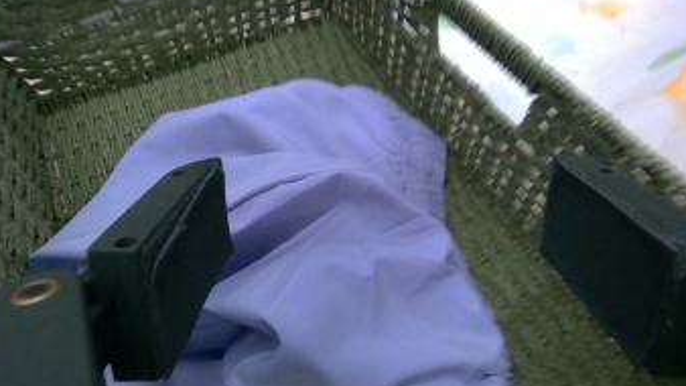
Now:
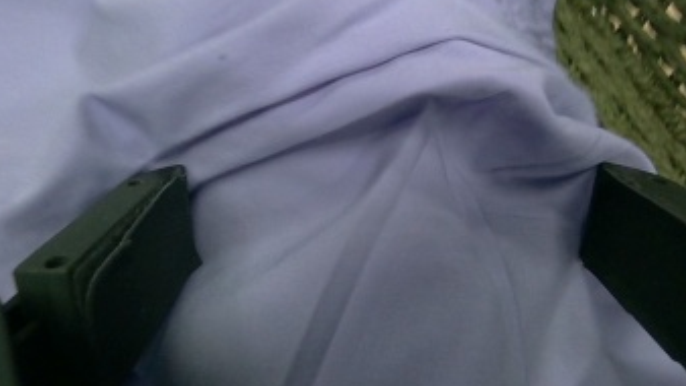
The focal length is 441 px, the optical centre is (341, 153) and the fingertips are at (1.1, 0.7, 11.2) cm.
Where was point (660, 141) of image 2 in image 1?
[519, 258]
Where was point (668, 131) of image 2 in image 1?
[525, 252]
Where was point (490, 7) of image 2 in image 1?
[391, 175]
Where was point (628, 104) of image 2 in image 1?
[497, 236]
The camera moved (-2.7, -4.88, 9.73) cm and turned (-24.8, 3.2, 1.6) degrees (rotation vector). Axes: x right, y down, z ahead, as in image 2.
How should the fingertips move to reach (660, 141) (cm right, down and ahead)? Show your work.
Same point in image 1: (519, 258)
Lens distortion: small
Corrected for the turn = (519, 258) rotated by (24.8, -3.2, -1.6) degrees = (490, 59)
Parallax in x = 490 − 660 = -170 px
Pixels from centre = 490 − 341 = 149 px
Depth = (focal length × move right − pixels from centre × move ahead) / parallax = (441 × (-2.7) − 149 × 9.73) / (-170) = (-1190.7 − 1449.77) / (-170) = -2640.47 / (-170) = 15.5 cm
Right of the camera ≈ 11.4 cm
Down from the camera ≈ -0.4 cm
Offset = (right, down, depth) − fingertips = (11.4, -0.4, 15.5) − (1.1, 0.7, 11.2) = (10.3, -1.1, 4.3) cm
If I closed now, would that point be between the fingertips? no
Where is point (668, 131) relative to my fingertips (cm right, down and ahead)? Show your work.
Same point in image 1: (525, 252)
Lens distortion: small
Corrected for the turn = (525, 252) rotated by (24.8, -3.2, -1.6) degrees = (496, 53)
Parallax in x = 496 − 668 = -172 px
Pixels from centre = 496 − 341 = 155 px
Depth = (focal length × move right − pixels from centre × move ahead) / parallax = (441 × (-2.7) − 155 × 9.73) / (-172) = (-1190.7 − 1508.15) / (-172) = -2698.85 / (-172) = 15.7 cm
Right of the camera ≈ 11.8 cm
Down from the camera ≈ -0.8 cm
Offset = (right, down, depth) − fingertips = (11.8, -0.8, 15.7) − (1.1, 0.7, 11.2) = (10.7, -1.5, 4.5) cm
If I closed now, would that point be between the fingertips? no
